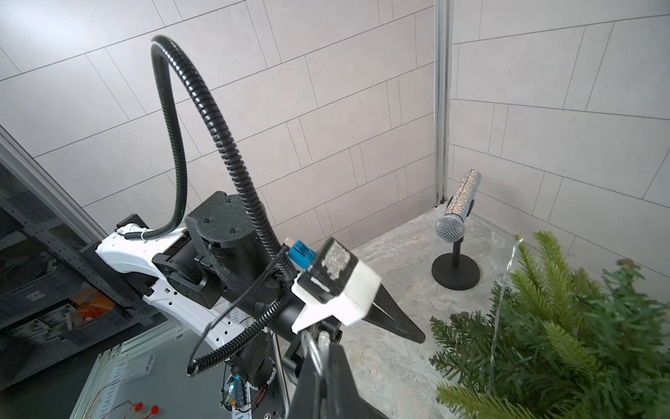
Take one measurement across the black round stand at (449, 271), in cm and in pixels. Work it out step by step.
Actual size ~ 11.9 cm
Edges: (435, 280), (472, 259)
Size in pixels = sqrt((472 - 435)**2 + (280 - 259)**2) = 43 px
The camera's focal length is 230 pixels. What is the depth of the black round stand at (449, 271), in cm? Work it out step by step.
Distance = focal length * actual size / size in pixels = 230 * 11.9 / 43 = 63.7 cm
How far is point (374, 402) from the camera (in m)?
0.479
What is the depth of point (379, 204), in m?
0.869
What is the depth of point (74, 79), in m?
0.477
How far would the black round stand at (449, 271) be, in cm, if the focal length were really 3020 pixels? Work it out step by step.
Distance = focal length * actual size / size in pixels = 3020 * 11.9 / 43 = 835.8 cm
